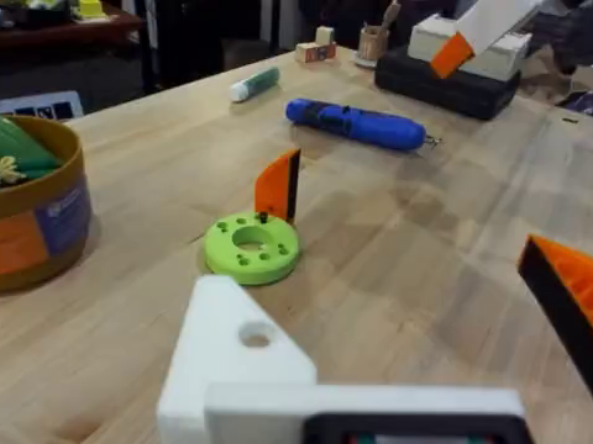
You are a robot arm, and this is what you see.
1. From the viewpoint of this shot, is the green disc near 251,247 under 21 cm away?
no
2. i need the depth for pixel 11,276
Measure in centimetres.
36.1
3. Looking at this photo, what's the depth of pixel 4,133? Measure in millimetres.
392
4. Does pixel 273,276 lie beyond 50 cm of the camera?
no
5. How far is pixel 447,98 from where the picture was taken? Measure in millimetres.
773
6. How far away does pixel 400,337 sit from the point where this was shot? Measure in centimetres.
36.4
